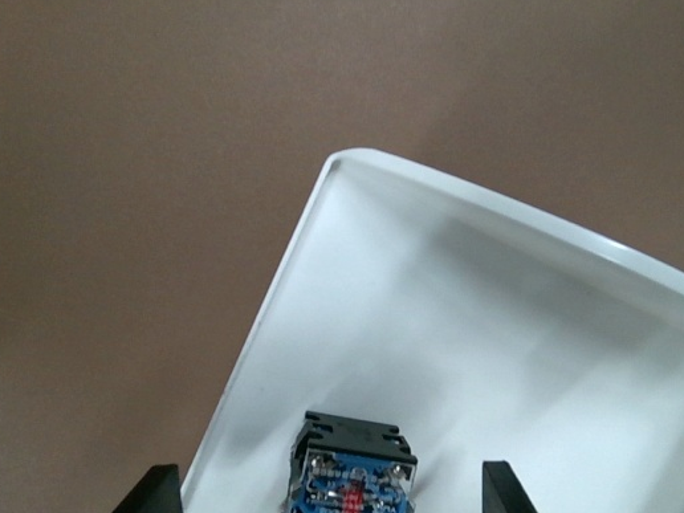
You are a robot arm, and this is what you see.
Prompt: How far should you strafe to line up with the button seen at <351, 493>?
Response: 0.7 centimetres to the right

